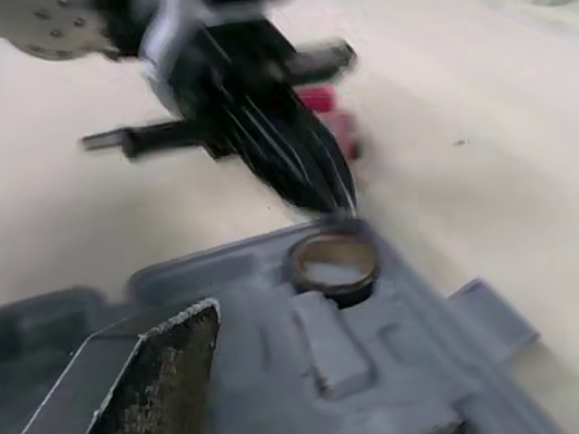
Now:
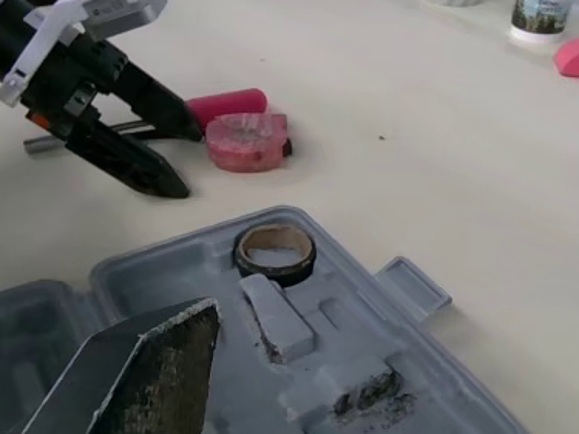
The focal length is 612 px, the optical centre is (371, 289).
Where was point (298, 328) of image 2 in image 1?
[353, 358]
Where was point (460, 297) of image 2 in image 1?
[551, 333]
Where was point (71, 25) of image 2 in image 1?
moved
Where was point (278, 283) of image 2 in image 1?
[335, 303]
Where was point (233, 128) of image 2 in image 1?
hidden
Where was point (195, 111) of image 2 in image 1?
moved
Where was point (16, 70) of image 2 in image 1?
moved
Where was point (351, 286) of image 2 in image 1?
[418, 311]
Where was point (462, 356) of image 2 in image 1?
[547, 403]
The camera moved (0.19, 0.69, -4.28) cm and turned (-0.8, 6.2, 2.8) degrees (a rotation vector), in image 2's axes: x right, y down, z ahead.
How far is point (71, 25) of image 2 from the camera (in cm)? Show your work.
Same point in image 1: it moved, so can't triangulate
Depth by eye ≈ 32.7 cm
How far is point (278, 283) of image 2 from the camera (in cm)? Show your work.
Same point in image 1: (335, 303)
Lens distortion: small
Corrected for the turn = (335, 303) rotated by (0.8, -6.2, -2.8) degrees = (268, 298)
Parallax in y = 298 - 283 = 15 px
Pixels from centre = 298 - 289 = 9 px
Depth = (focal length · move down - pixels from centre · move ahead) / parallax = (612 · 0.69 - 9 · (-4.28)) / 15 = (422.28 - (-38.52)) / 15 = 460.8 / 15 = 30.7 cm
